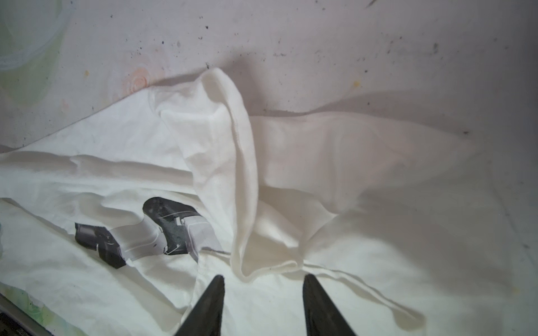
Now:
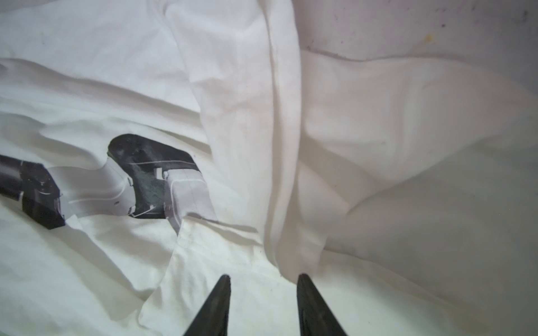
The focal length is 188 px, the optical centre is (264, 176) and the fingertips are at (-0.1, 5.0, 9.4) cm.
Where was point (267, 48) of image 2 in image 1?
[229, 124]
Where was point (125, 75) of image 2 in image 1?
[145, 154]
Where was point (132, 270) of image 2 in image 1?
[171, 294]
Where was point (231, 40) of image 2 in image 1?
[206, 122]
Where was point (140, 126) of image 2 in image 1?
[160, 191]
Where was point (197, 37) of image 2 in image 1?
[183, 126]
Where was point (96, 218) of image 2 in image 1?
[143, 260]
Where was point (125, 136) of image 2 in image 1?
[151, 199]
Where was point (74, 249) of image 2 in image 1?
[133, 281]
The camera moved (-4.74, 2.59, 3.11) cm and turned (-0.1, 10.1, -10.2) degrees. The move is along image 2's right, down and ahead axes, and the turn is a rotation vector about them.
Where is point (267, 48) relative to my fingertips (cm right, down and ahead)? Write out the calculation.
Match in image 1: (229, 124)
Lens distortion: small
Without the rotation = (229, 124) rotated by (0.1, -10.1, 10.2) degrees = (204, 113)
Parallax in y = 113 - 48 = 65 px
Pixels from centre = 113 - 176 = -63 px
Depth = (focal length * move down - pixels from centre * move ahead) / parallax = (188 * 2.59 - (-63) * 3.11) / 65 = (486.92 - (-195.93)) / 65 = 682.85 / 65 = 10.5 cm
Right of the camera ~ 0.2 cm
Down from the camera ~ -6.7 cm
From the fingertips = (right, down, depth) - fingertips = (0.2, -6.7, 10.5) - (-0.1, 5.0, 9.4) = (0.3, -11.7, 1.1) cm
Would the fingertips close on that exact spot? no
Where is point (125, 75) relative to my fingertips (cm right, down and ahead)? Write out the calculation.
Match in image 1: (145, 154)
Lens distortion: small, but non-square pixels can throw off triangulation
Estimated depth ~ 14.8 cm
Right of the camera ~ -10.9 cm
Down from the camera ~ -7.5 cm
From the fingertips = (right, down, depth) - fingertips = (-10.9, -7.5, 14.8) - (-0.1, 5.0, 9.4) = (-10.8, -12.5, 5.4) cm
Would the fingertips close on that exact spot? no
